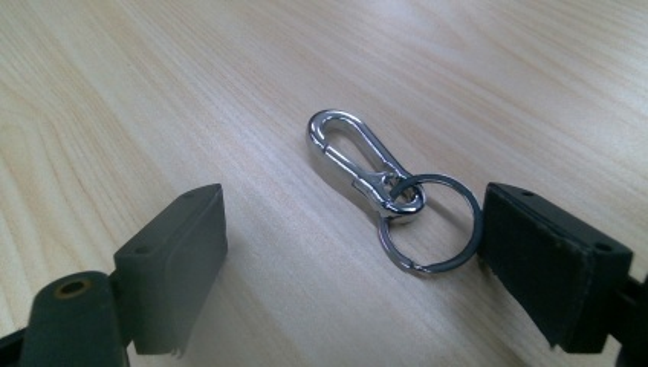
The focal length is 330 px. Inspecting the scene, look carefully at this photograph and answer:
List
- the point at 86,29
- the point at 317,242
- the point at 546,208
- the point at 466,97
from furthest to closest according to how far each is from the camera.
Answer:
the point at 86,29
the point at 466,97
the point at 317,242
the point at 546,208

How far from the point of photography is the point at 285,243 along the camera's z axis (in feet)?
0.344

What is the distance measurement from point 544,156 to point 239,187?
4.33 inches

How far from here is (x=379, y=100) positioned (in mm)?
133

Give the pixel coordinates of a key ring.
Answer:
(387,190)

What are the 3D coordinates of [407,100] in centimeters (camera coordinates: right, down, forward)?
(3.4, -3.3, 13.3)

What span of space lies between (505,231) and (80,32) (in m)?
0.194

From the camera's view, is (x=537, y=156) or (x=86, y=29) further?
(x=86, y=29)

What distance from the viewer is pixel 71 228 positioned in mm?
108

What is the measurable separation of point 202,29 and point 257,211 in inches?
3.92

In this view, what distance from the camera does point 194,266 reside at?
0.235 ft

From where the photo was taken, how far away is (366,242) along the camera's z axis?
105 millimetres

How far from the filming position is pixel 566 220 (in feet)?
0.225

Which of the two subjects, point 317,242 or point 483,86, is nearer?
point 317,242

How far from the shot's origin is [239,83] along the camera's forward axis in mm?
138

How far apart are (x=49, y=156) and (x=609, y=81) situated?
0.728ft

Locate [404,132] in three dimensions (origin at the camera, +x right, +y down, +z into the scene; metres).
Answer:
(0.030, -0.019, 0.125)

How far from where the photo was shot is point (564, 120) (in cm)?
12.8
